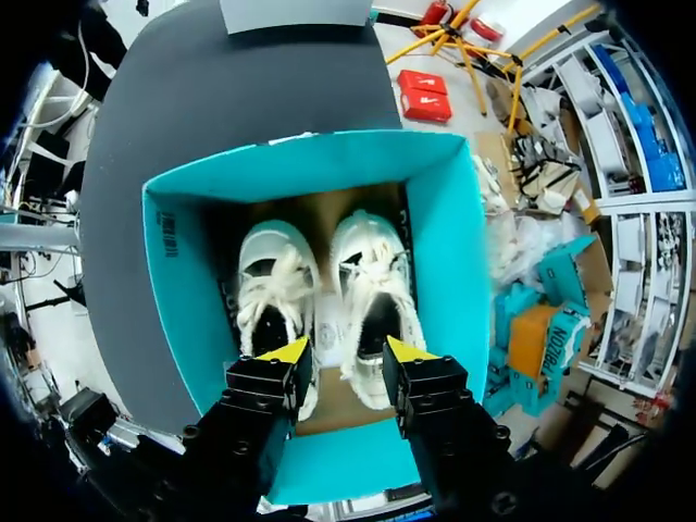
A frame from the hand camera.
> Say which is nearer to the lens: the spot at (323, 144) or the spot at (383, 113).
the spot at (323, 144)
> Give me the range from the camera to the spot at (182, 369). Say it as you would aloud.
fourteen centimetres
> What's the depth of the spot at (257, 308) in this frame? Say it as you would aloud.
twenty-one centimetres
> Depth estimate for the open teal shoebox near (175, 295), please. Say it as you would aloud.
sixteen centimetres
